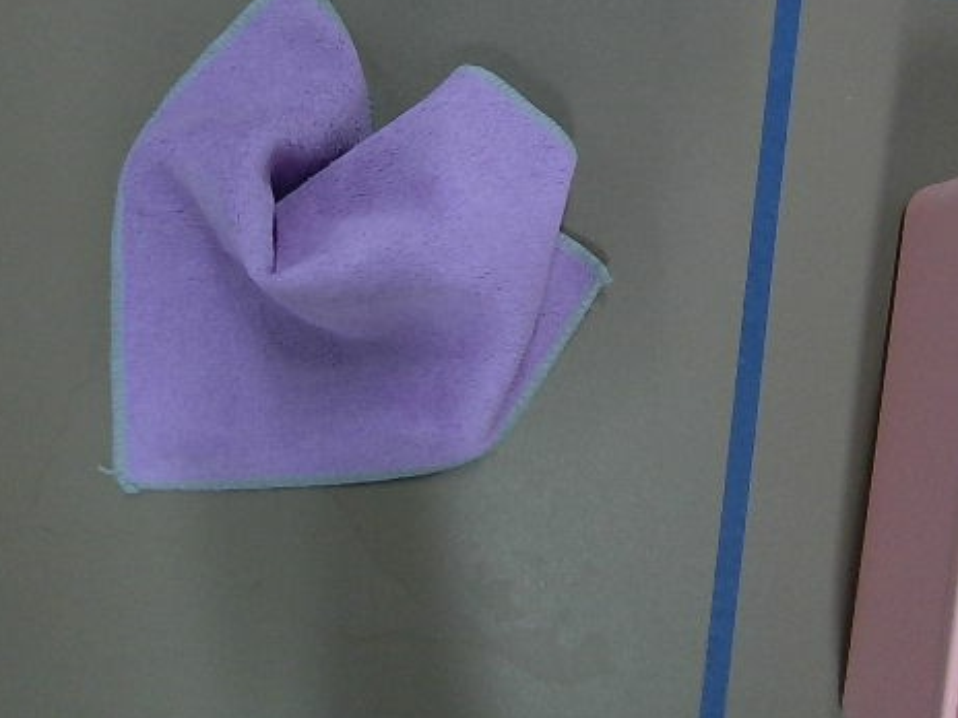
Q: Determine the physical width of the purple cloth. Give it in cm. A rough figure will do. Say it as you would aloud.
A: Eighteen centimetres.
